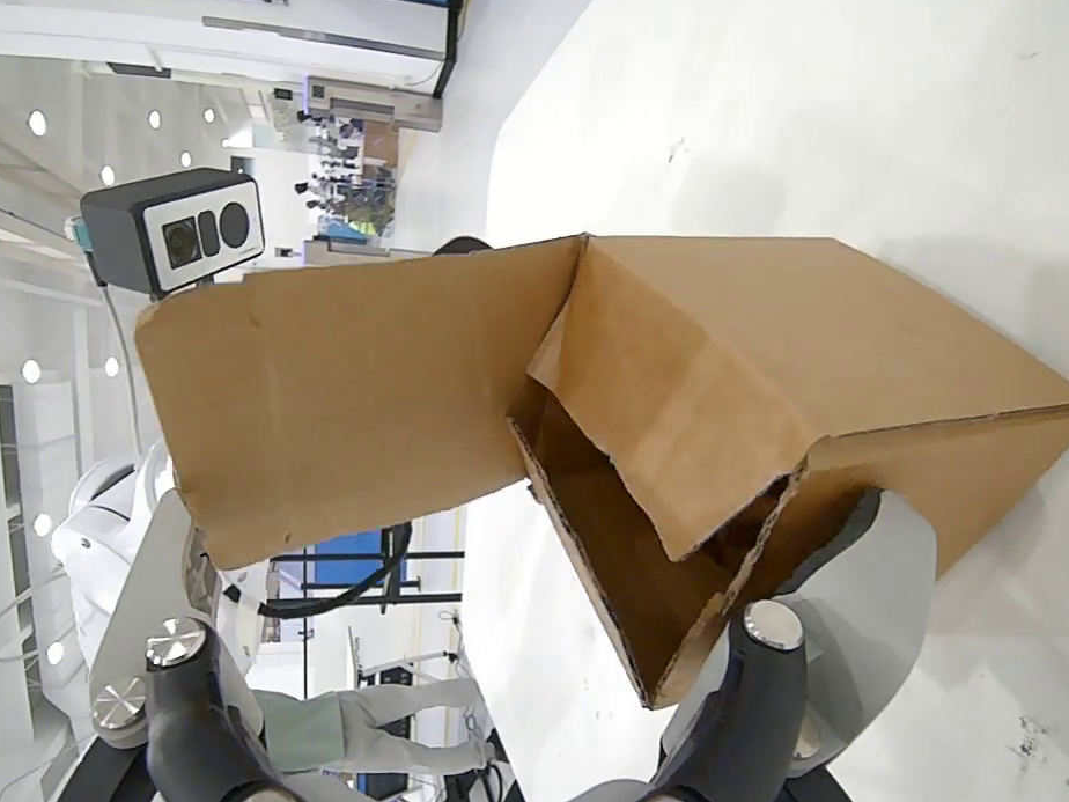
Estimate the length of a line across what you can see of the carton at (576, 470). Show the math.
Actual span ≈ 19.0 cm
Edges: (175, 464), (1039, 477)
Span in pixels = √((1039 - 175)² + (477 - 464)²) = 864 px
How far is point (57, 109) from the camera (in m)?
3.989
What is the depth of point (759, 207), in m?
0.206
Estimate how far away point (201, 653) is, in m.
0.082
